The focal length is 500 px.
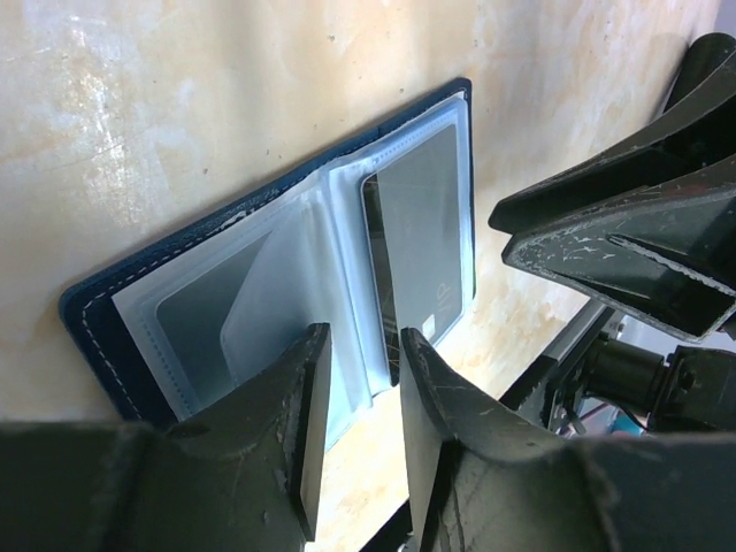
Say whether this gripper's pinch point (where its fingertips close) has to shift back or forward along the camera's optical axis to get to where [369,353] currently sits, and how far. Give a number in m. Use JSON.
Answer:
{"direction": "forward", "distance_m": 0.033}

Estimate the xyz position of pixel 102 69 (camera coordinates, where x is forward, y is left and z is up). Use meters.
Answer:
(0.093, 0.050, 0.039)

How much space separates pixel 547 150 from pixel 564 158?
0.029m

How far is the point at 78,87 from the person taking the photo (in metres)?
0.090

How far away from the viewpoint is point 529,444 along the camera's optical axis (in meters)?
0.069

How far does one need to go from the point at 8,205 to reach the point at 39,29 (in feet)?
0.102

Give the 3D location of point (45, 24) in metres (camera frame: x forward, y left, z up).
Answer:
(0.084, 0.056, 0.043)

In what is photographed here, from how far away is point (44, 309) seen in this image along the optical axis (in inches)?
3.83

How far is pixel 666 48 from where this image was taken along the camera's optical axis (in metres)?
0.409

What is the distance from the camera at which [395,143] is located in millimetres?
161

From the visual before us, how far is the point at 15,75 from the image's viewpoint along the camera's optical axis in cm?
8.3

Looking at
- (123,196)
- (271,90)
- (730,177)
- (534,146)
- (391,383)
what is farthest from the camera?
(534,146)

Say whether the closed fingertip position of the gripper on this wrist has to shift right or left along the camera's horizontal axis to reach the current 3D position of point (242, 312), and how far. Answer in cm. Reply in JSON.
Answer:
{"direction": "left", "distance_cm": 3.1}

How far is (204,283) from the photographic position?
0.120 metres

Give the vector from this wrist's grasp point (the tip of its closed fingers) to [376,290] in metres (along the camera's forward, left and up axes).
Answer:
(0.025, -0.005, 0.014)

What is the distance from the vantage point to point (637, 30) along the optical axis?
338 mm

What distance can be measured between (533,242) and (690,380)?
1.131 ft

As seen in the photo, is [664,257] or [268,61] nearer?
[268,61]

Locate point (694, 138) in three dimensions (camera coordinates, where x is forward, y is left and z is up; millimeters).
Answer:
(185, -121, 51)

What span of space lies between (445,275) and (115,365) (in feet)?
0.453

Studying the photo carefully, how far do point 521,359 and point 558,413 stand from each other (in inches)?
5.12

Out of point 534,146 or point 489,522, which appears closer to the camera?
point 489,522

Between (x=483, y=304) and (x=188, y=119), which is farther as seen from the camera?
(x=483, y=304)

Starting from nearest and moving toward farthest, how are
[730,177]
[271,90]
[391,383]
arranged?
[271,90]
[730,177]
[391,383]

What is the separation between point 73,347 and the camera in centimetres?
10.4

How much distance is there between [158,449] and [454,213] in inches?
7.03

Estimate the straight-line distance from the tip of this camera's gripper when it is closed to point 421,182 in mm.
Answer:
64
